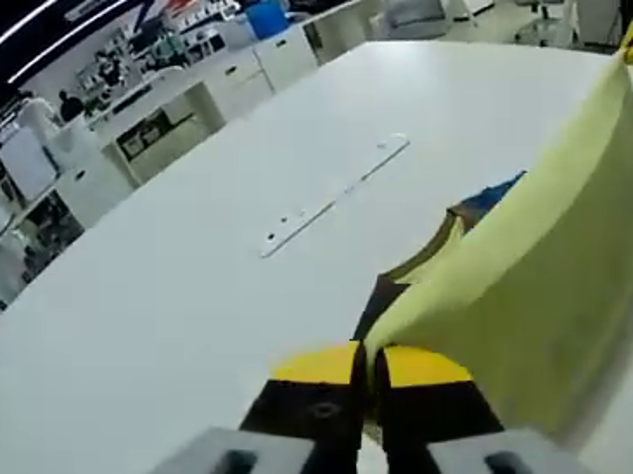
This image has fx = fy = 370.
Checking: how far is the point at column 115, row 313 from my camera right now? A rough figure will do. 55 cm.
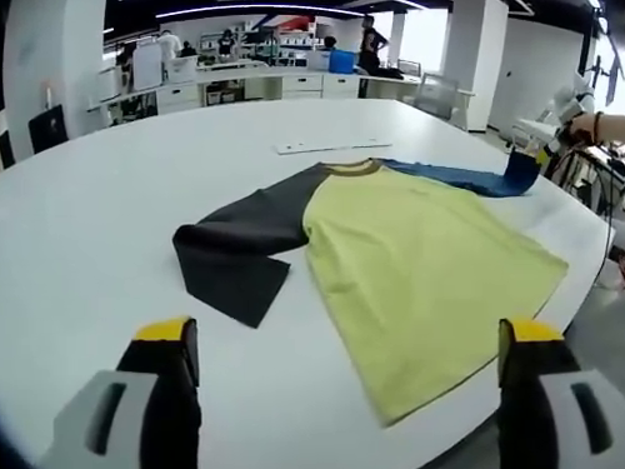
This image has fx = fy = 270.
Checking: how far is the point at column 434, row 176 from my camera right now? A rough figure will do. 48 cm.
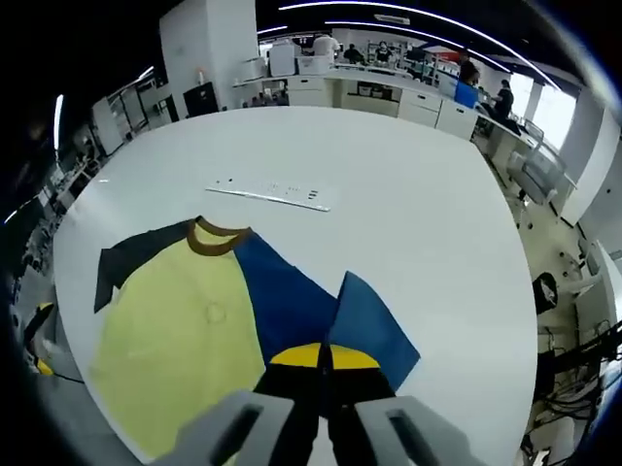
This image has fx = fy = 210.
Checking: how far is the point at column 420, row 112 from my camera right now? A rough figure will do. 148 cm.
